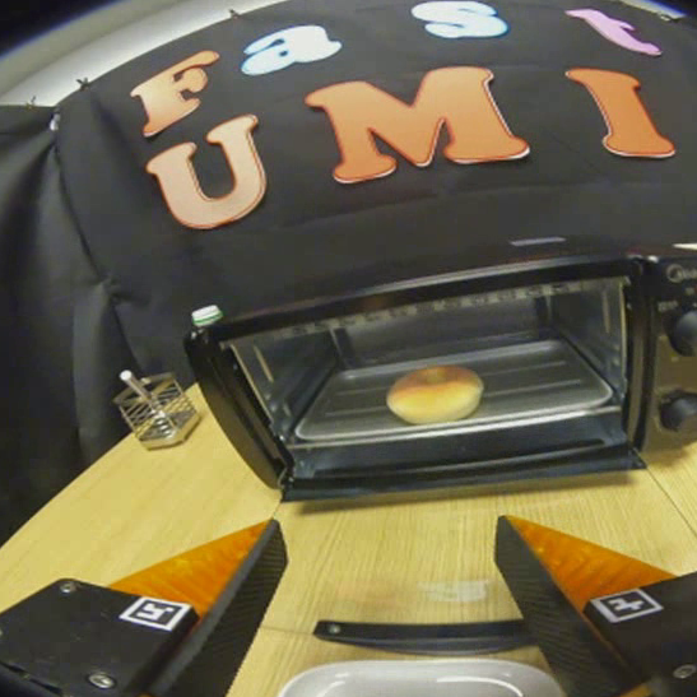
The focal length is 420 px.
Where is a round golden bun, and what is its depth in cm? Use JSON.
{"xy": [435, 394], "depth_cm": 30.7}
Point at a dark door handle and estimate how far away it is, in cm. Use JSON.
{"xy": [421, 636], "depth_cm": 19.4}
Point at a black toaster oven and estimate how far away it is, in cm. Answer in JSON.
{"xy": [682, 329], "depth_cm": 20.9}
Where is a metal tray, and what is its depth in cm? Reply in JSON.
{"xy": [542, 386], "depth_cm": 32.2}
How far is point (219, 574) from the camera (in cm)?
10.6
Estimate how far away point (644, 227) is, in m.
0.593
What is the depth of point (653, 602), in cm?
7.0
